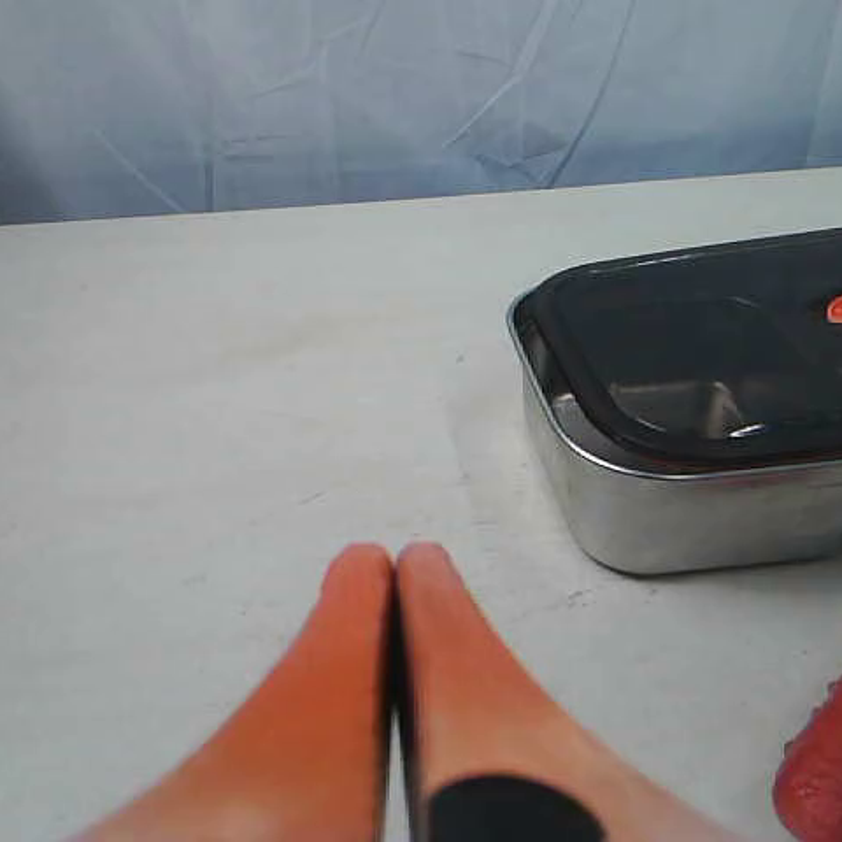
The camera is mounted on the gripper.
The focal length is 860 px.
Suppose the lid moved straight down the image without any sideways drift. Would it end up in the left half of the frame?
no

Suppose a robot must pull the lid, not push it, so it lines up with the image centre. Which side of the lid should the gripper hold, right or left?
left

